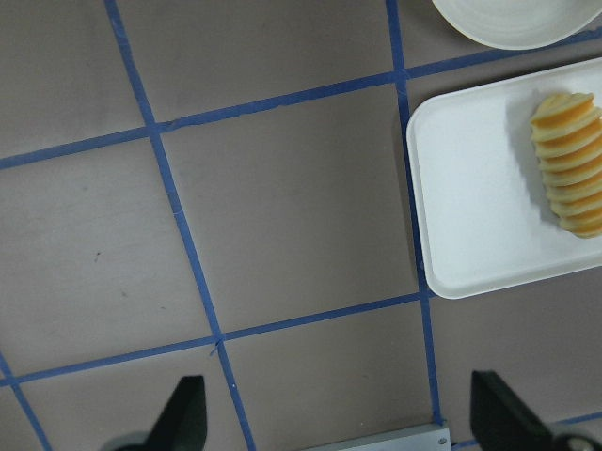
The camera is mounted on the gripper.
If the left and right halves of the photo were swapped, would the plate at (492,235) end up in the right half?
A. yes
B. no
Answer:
B.
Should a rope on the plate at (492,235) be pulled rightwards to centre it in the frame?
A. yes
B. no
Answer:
B.
